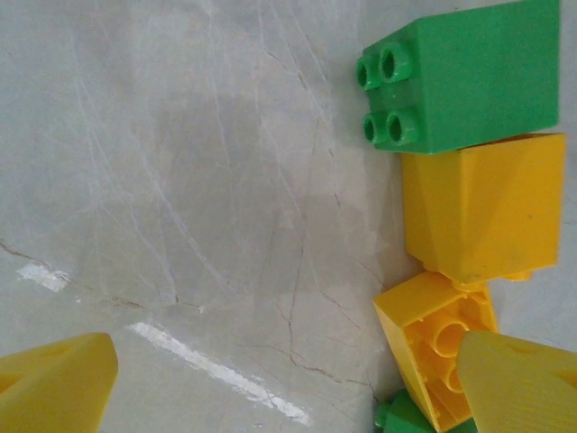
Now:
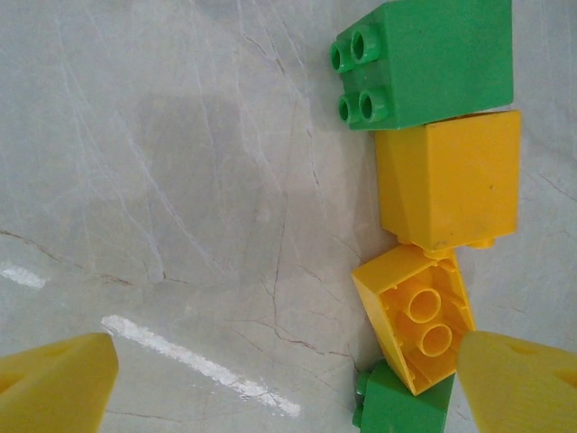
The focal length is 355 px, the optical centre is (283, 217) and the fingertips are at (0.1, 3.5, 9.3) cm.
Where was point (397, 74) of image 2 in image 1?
[430, 94]
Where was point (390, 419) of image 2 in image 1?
out of view
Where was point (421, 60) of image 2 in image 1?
[457, 80]
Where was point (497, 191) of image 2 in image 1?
[536, 221]
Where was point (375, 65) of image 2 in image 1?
[406, 84]
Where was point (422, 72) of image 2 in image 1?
[458, 93]
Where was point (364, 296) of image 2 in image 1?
[386, 325]
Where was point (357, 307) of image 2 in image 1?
[378, 334]
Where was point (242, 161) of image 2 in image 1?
[260, 181]
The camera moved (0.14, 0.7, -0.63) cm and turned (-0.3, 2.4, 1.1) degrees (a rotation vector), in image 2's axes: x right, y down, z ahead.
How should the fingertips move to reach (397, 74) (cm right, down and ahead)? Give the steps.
In image 1: (430, 94)
Lens distortion: small
With the camera's turn undone = (430, 94) rotated by (0.3, -2.4, -1.1) degrees = (411, 91)
Disparity in y = 91 − 74 = 17 px
Pixels from centre = 91 − 217 = -126 px
Depth = (focal length × move down − pixels from centre × move ahead) ÷ disparity = (355 × 0.7 − (-126) × (-0.63)) ÷ 17 = (248.5 − 79.38) ÷ 17 = 169.12 ÷ 17 = 9.9 cm
Right of the camera = (x − centre x) × depth ÷ focal length = (397 − 283) × 9.9 ÷ 355 = 3.2 cm
Down from the camera = (y − centre y) × depth ÷ focal length = (74 − 217) × 9.9 ÷ 355 = -4.0 cm
Offset = (right, down, depth) − fingertips = (3.2, -4.0, 9.9) − (0.1, 3.5, 9.3) = (3.1, -7.5, 0.6) cm
Between the fingers? no
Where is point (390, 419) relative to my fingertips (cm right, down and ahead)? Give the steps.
In image 1: out of view, so can't triangulate
Depth ≈ 13.3 cm
Right of the camera = (x − centre x) × depth ÷ focal length = (390 − 283) × 13.3 ÷ 355 = 4.0 cm
Down from the camera = (y − centre y) × depth ÷ focal length = (419 − 217) × 13.3 ÷ 355 = 7.6 cm
Offset = (right, down, depth) − fingertips = (4.0, 7.6, 13.3) − (0.1, 3.5, 9.3) = (3.9, 4.1, 4.0) cm
Between the fingers? no
